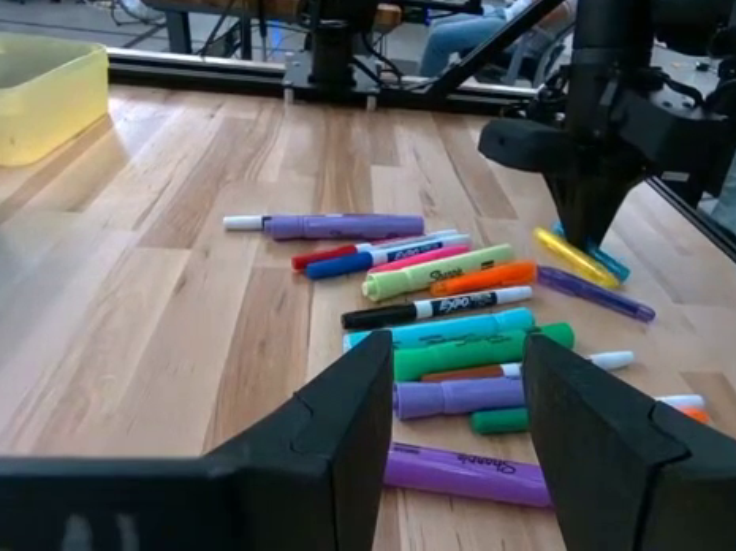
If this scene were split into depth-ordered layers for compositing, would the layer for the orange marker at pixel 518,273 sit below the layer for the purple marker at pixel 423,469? yes
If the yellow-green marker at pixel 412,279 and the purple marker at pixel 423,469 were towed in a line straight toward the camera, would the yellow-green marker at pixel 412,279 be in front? no
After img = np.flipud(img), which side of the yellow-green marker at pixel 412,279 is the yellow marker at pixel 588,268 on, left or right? right
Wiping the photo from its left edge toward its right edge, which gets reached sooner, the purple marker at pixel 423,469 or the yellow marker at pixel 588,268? the purple marker
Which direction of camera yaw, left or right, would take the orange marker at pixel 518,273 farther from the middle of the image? left
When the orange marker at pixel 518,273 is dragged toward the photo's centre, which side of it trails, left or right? right
